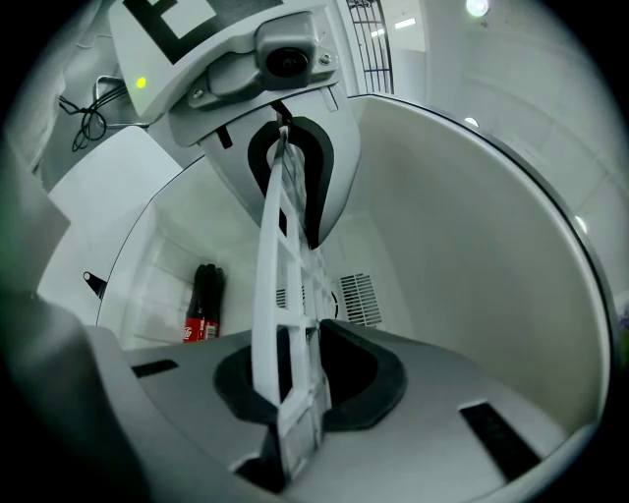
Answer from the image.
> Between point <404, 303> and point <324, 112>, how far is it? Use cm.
My estimate is 24 cm.
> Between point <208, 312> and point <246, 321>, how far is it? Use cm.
My estimate is 8 cm.
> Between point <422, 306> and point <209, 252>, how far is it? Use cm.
My estimate is 42 cm.
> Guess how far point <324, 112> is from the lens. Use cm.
Looks like 7 cm.
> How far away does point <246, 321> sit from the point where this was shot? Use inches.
Approximately 10 in.
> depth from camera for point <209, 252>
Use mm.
Roughly 315 mm from the viewpoint.
